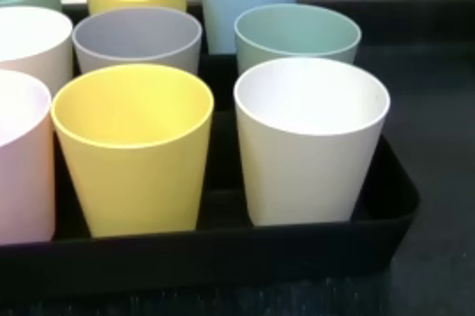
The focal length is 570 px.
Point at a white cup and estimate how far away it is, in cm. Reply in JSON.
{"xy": [309, 103], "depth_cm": 33.2}
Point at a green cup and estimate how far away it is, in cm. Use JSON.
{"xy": [279, 29], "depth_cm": 40.2}
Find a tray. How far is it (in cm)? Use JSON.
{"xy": [232, 253], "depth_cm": 28.3}
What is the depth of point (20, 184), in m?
0.264
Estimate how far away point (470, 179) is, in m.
0.381
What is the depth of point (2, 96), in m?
0.304
